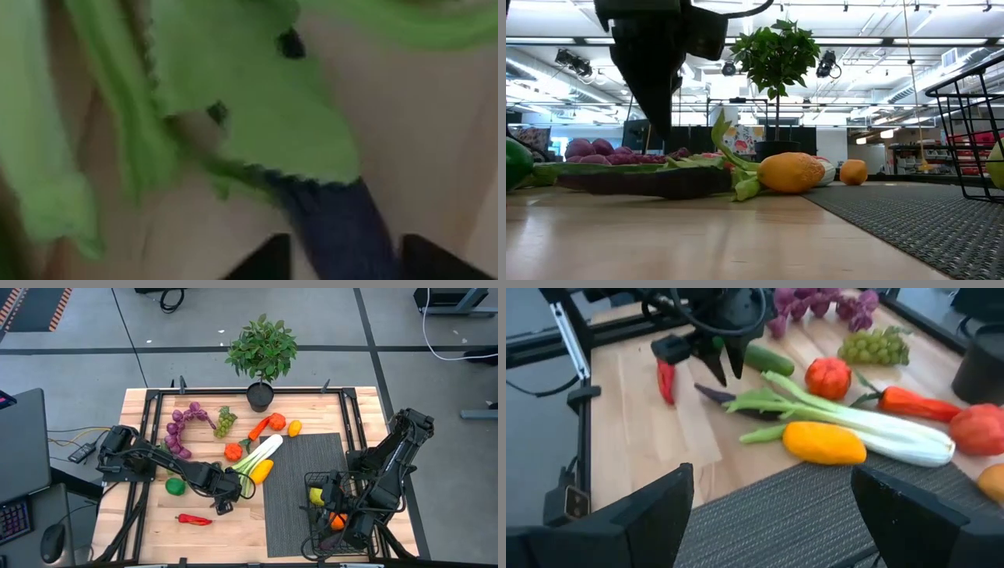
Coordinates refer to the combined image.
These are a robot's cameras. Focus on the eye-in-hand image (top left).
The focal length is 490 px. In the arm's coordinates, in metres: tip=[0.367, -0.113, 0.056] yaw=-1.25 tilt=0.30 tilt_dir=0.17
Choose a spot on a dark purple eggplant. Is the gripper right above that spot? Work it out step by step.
Dark purple eggplant: pixel (348, 268)
Going straight down, the gripper lands at: (332, 226)
Error right in the image: about 0.005 m
Error up in the image: about -0.015 m
Image right, in the arm's axes = (cos(yaw), sin(yaw)) = (cos(-1.25), sin(-1.25)) = (0.315, -0.949)
Image up, in the arm's axes = (-sin(yaw), cos(yaw)) = (0.949, 0.315)
Move = error right * image right + error up * image up = 0.005 * (0.315, -0.949) + (-0.015) * (0.949, 0.315) = (-0.013, -0.009) m
Goal = tip + move = (0.367, -0.113) + (-0.013, -0.009) = (0.354, -0.122) m
Length of the move = sqrt((-0.013)^2 + (-0.009)^2) = 0.016 m
Lined up (within 0.02 m)? 0.016 < 0.02, so yes
